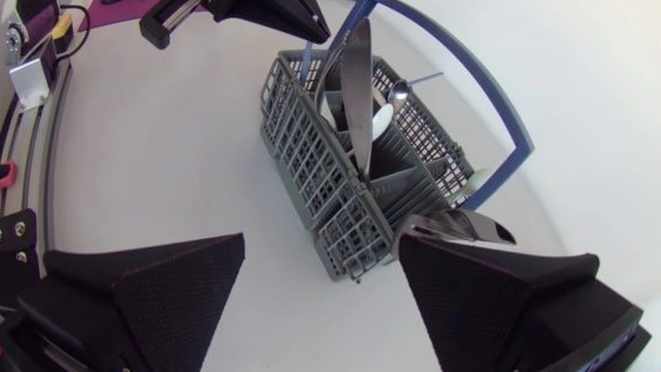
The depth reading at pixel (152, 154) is 0.255 m.
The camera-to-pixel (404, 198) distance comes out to 0.255 m.
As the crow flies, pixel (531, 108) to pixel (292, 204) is 0.637 m.
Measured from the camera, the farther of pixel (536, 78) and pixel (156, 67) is pixel (536, 78).
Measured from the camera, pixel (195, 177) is 0.264 m away.
